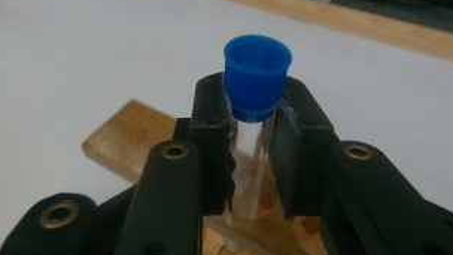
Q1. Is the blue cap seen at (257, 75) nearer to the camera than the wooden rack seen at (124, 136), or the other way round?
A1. The blue cap.

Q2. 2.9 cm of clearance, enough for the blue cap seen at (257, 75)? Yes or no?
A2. Yes.

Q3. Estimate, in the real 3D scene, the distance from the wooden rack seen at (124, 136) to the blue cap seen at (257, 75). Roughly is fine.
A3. 10 cm.

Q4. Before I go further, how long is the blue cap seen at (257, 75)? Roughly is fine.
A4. 2 cm.

